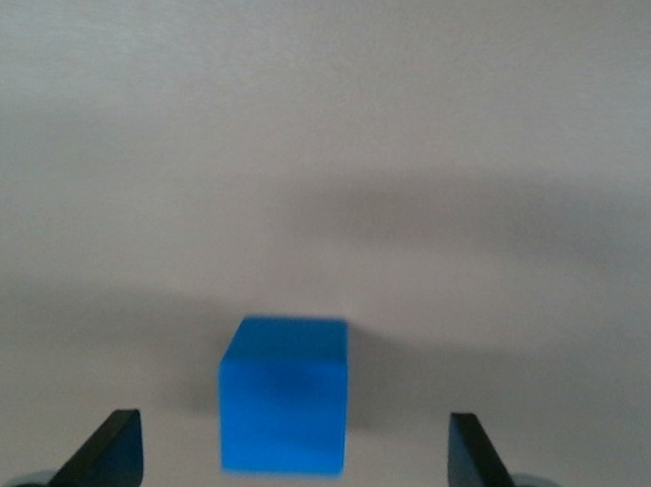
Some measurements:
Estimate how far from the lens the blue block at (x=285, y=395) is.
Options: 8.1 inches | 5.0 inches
8.1 inches
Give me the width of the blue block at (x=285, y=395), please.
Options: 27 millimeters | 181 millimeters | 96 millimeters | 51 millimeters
51 millimeters
